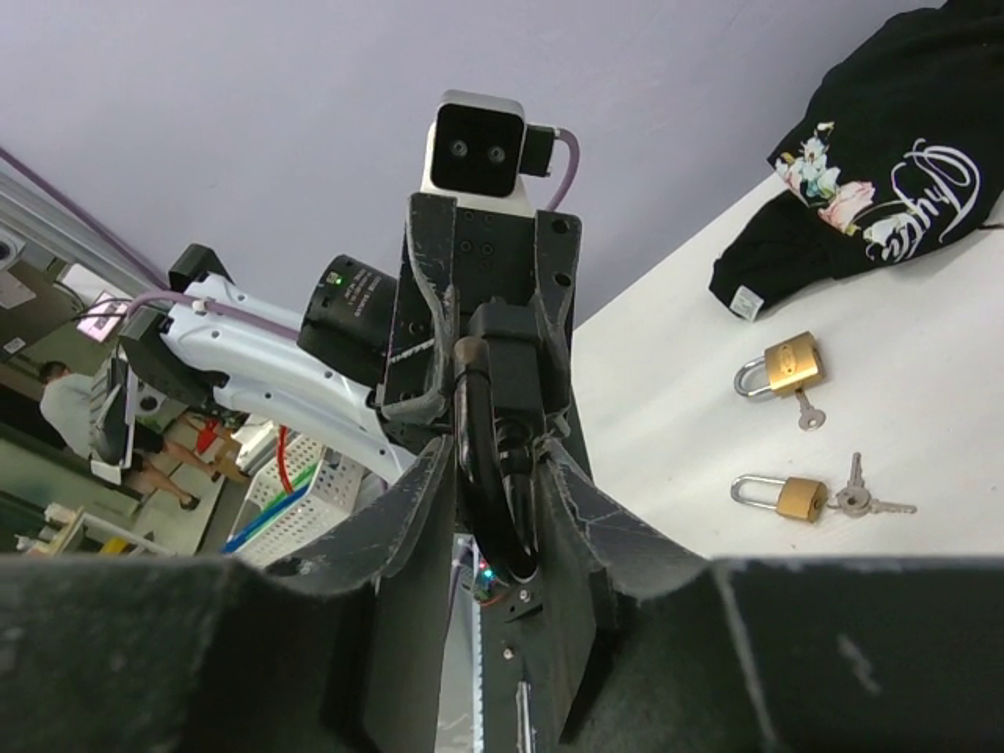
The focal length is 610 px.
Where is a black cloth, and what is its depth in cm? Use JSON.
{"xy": [890, 165], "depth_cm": 47.7}
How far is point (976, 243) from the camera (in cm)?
45.3
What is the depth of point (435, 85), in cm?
66.2
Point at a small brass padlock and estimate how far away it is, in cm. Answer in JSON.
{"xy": [803, 494], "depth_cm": 42.8}
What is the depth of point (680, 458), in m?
0.548
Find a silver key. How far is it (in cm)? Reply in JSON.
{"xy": [810, 419], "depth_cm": 47.3}
